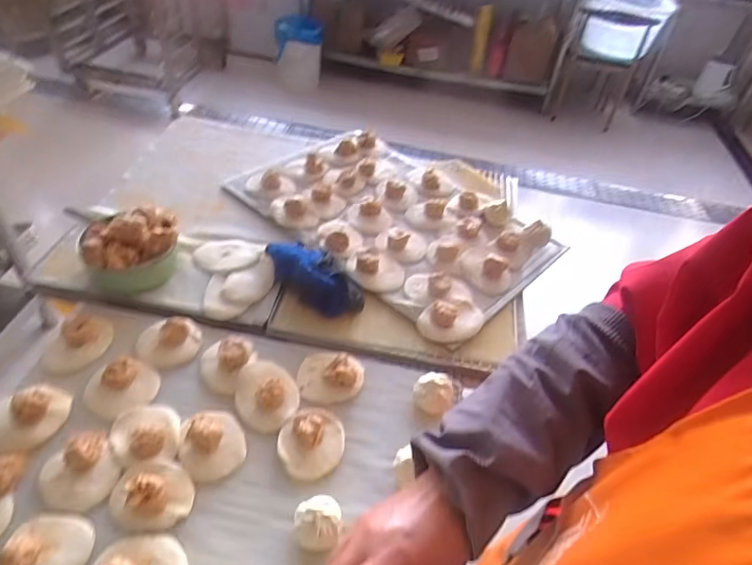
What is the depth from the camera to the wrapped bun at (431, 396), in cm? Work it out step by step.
Opposite edges: (433, 371), (433, 416)
Physical size across the line of sight ≈ 6.3 cm
Size in pixels = 416 - 371 = 45 px
Focal length ≈ 500 px
Depth = focal length × physical size / size in pixels = 500 × 6.3 / 45 = 70.0 cm
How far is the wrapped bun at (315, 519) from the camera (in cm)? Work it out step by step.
Opposite edges: (318, 494), (318, 551)
Physical size across the line of sight ≈ 6.4 cm
Size in pixels = 551 - 494 = 57 px
Depth = focal length × physical size / size in pixels = 500 × 6.4 / 57 = 56.1 cm
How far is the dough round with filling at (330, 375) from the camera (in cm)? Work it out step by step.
Opposite edges: (296, 378), (364, 378)
Physical size across the line of sight ≈ 9.8 cm
Size in pixels = 364 - 296 = 68 px
Depth = focal length × physical size / size in pixels = 500 × 9.8 / 68 = 72.1 cm
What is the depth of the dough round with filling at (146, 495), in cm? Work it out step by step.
Opposite edges: (109, 496), (195, 496)
Physical size across the line of sight ≈ 9.8 cm
Size in pixels = 195 - 109 = 86 px
Depth = focal length × physical size / size in pixels = 500 × 9.8 / 86 = 57.0 cm
